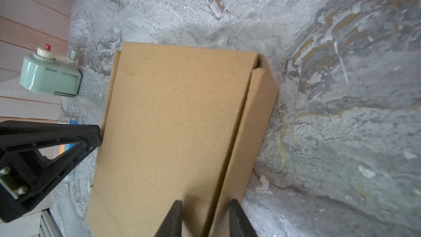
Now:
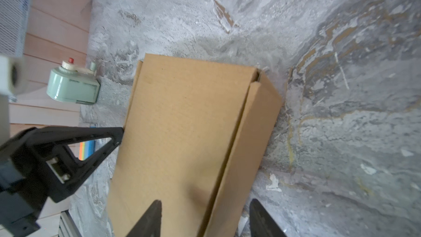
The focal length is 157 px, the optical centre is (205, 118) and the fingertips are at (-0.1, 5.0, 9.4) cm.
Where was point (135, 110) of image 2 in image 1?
[115, 107]
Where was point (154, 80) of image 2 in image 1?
[136, 71]
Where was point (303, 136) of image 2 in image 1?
[297, 134]
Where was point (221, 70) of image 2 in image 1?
[216, 57]
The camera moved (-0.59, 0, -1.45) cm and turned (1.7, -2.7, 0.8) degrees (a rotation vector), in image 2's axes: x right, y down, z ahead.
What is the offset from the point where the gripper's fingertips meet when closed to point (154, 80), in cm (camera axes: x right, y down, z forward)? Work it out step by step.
Match in image 1: (136, 71)
Lens distortion: small
With the camera's turn undone = (136, 71) rotated by (-1.7, 2.7, -0.8) degrees = (145, 78)
Parallax in x = 145 - 154 = -9 px, too small to triangulate
Depth ≈ 16.0 cm
Right of the camera ≈ -5.1 cm
Down from the camera ≈ -3.7 cm
From the fingertips = (right, down, depth) - fingertips = (-5.1, -3.7, 16.0) - (-0.1, 5.0, 9.4) = (-5.0, -8.7, 6.6) cm
Would closing now pinch that exact spot? no
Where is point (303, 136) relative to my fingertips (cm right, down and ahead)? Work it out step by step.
Match in image 1: (297, 134)
Lens distortion: small
With the camera's turn undone = (297, 134) rotated by (-1.7, 2.7, -0.8) degrees = (308, 138)
Parallax in x = 308 - 303 = 5 px, too small to triangulate
Depth ≈ 12.1 cm
Right of the camera ≈ 7.7 cm
Down from the camera ≈ 1.3 cm
From the fingertips = (right, down, depth) - fingertips = (7.7, 1.3, 12.1) - (-0.1, 5.0, 9.4) = (7.8, -3.7, 2.7) cm
Would closing now pinch that exact spot? no
